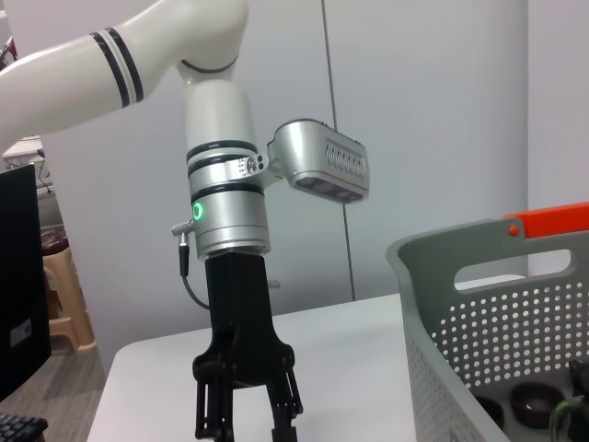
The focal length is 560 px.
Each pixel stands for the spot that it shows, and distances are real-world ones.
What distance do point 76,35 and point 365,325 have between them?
51.5 centimetres

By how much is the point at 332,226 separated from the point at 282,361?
15.01 inches

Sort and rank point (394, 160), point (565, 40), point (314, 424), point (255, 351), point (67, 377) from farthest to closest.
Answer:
point (67, 377), point (394, 160), point (565, 40), point (314, 424), point (255, 351)

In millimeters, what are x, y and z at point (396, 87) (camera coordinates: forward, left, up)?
(746, -128, 183)

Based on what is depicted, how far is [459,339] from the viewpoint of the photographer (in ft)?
1.647

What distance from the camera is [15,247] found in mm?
850

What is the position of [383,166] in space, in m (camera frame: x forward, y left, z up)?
(0.779, -0.116, 0.082)

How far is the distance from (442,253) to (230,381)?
8.15 inches

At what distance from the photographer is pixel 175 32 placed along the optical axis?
0.441 meters

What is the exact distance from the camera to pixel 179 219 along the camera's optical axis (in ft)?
2.564

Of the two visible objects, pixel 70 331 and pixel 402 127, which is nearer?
pixel 402 127

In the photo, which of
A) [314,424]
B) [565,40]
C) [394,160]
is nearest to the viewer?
[314,424]

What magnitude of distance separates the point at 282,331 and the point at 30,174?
0.457 meters

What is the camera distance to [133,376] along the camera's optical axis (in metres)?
0.679

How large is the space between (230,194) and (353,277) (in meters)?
0.421

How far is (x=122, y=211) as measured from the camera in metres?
0.773

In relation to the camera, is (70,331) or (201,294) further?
(70,331)

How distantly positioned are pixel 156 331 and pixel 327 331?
27.3 centimetres

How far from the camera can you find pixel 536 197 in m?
0.768

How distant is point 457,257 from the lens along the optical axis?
1.584 feet

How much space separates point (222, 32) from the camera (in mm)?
458

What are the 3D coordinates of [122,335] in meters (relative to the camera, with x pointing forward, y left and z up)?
(0.831, 0.263, -0.164)

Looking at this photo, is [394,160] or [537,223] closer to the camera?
[537,223]
